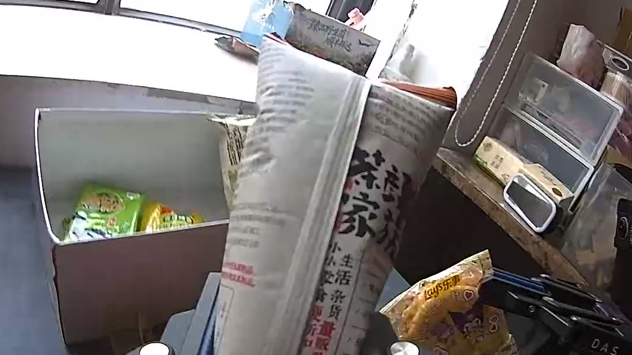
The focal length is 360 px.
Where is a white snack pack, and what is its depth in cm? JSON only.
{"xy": [339, 151], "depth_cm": 8.2}
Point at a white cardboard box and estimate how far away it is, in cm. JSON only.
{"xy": [110, 285], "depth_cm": 24.0}
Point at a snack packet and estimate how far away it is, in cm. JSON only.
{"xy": [107, 213], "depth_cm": 35.9}
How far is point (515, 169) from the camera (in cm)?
72.4
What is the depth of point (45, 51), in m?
0.434
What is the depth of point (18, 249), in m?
0.302
